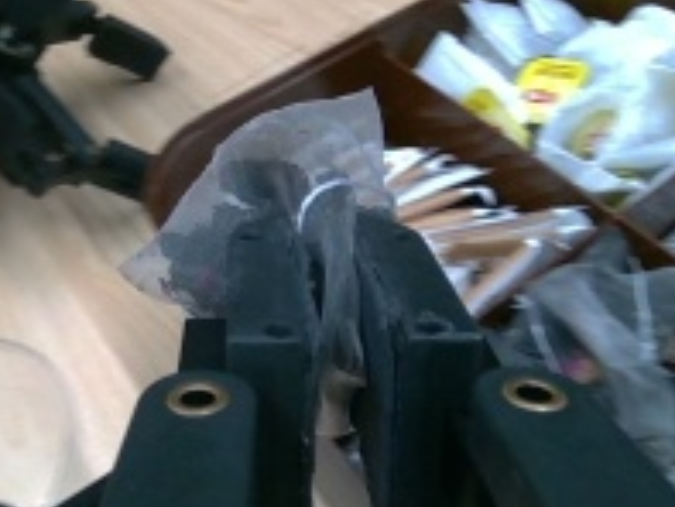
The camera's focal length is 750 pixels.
Give the 3D distance separating point [210, 142] and point [361, 42].
=> 7.9 cm
Between point [340, 8] and point [361, 42], which is further from where the shot was taken?
=> Point [340, 8]
depth from camera for point [173, 32]
=> 42.6 cm
When you look at this photo, can you tell me which of the two, point [645, 491] or point [210, 142], is positioned farther away from the camera that took it?
=> Point [210, 142]
So how far away from us is point [227, 5] in this picture?
=> 44.0 cm
How far is point [227, 5] from point [173, 32]?
=> 3.9 cm
